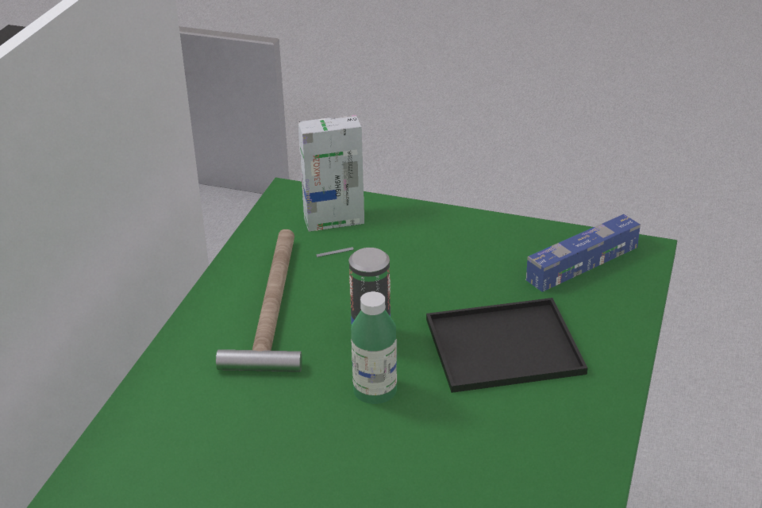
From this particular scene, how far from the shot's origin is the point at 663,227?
3.240 metres

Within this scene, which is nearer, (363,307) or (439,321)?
(363,307)

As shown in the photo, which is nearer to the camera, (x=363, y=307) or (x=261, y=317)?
(x=363, y=307)

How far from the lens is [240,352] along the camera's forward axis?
151.7 cm

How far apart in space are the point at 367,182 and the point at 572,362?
6.540 feet

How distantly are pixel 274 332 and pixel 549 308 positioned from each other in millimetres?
387

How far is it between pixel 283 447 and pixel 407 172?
7.091ft

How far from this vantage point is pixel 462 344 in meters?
1.560

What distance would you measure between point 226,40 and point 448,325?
1.781m

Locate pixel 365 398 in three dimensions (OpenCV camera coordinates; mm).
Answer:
(-20, 183, 1468)

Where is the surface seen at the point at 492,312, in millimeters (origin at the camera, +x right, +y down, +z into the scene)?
(156, 82, 1617)

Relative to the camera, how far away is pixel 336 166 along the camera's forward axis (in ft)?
5.710

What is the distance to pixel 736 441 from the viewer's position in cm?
254.3

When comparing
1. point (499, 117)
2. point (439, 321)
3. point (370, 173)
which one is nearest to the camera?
point (439, 321)

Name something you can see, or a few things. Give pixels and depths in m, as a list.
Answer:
- bottle (374,351): 1.421 m
- hammer (267,323): 1.569 m

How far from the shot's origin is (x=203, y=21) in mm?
4461

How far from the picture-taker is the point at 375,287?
1.500 meters

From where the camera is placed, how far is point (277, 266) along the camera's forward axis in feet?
5.504
